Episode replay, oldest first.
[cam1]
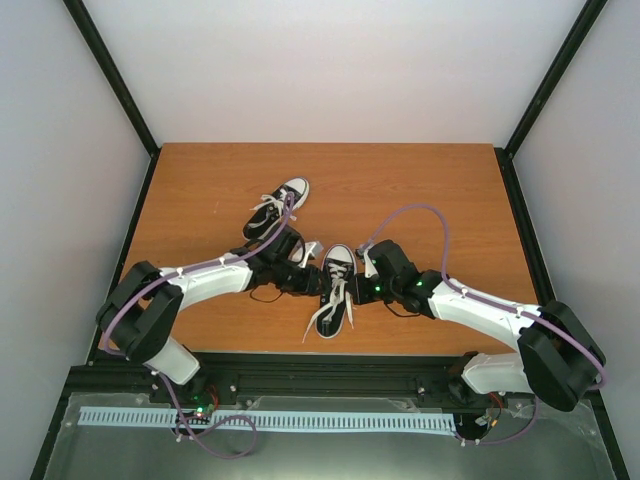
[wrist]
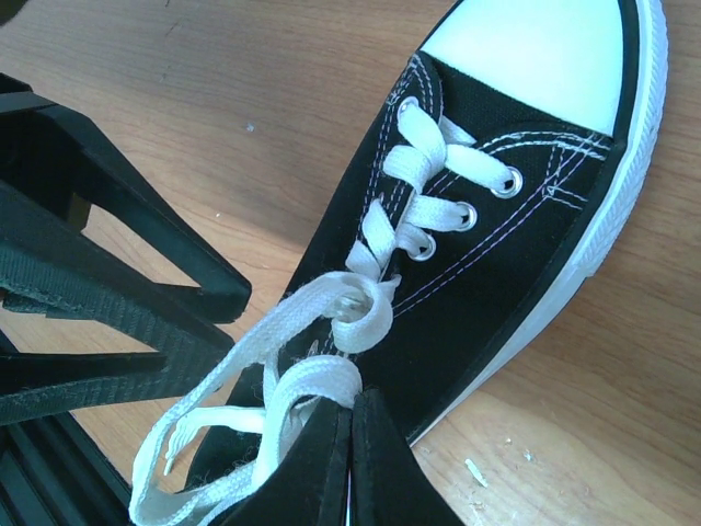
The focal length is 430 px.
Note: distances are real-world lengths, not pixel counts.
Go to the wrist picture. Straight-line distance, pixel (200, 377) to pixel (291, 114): 5.9 inches.
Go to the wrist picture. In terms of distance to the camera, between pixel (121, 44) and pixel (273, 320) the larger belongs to pixel (121, 44).
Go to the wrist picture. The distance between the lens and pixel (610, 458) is 5.3 inches.
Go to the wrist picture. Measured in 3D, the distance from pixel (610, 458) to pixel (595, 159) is 3.7 inches.
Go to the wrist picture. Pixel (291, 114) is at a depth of 8.5 inches.
